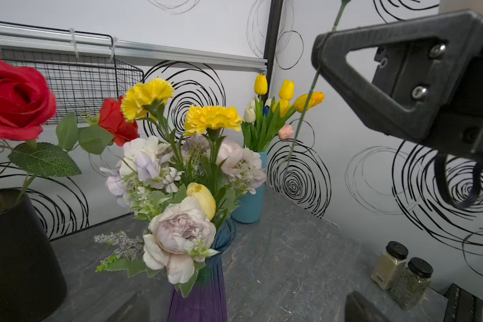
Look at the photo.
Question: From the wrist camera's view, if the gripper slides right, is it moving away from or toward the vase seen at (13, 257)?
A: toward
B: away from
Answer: B

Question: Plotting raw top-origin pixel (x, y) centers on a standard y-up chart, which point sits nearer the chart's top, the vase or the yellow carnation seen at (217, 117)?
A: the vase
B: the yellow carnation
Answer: A

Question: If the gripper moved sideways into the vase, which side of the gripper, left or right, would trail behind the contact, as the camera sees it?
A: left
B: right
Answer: B

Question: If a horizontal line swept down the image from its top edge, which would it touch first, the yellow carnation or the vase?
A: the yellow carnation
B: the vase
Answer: A

